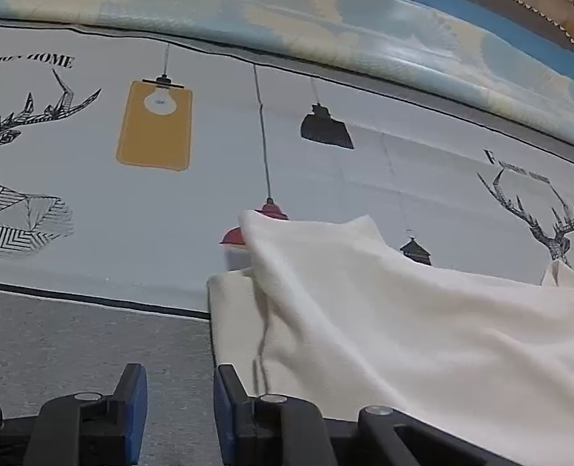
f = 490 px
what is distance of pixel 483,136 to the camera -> 61.8 cm
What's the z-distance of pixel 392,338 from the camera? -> 35.6 cm
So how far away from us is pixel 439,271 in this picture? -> 40.0 cm
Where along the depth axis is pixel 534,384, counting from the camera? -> 38.1 cm
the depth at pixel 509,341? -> 38.9 cm
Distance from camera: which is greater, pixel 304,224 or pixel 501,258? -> Pixel 501,258
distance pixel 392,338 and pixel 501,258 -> 19.4 cm
